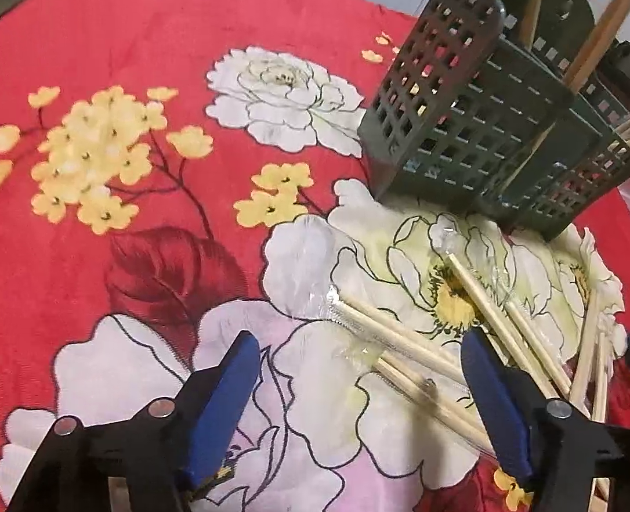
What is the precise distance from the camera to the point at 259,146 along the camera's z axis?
175mm

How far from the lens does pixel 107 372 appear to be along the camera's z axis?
0.095 meters

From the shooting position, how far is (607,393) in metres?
0.168

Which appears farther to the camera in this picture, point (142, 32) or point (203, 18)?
point (203, 18)

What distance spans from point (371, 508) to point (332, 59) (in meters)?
0.289

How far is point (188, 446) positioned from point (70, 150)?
0.142 metres

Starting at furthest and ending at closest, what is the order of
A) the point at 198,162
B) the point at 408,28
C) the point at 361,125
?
the point at 408,28, the point at 361,125, the point at 198,162

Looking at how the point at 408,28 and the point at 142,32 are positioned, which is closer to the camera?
the point at 142,32

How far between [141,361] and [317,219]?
9.5cm

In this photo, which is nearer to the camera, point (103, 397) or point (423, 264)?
point (103, 397)

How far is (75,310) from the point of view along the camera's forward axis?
102mm

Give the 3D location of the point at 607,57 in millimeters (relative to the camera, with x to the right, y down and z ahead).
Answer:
(944, -666, 745)

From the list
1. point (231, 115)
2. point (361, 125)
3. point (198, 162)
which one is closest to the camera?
point (198, 162)

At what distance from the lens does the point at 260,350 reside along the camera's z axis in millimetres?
118

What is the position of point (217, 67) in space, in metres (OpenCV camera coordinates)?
(-0.065, -0.119, 0.200)

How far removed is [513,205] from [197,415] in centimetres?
22.1

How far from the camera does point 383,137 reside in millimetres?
189

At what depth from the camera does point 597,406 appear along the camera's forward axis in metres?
0.148

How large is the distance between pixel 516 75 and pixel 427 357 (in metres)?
0.131

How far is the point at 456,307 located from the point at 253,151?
0.412ft

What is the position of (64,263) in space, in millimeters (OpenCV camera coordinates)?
(-94, 3, 110)

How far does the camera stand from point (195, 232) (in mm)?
137

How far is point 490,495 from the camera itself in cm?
11.1
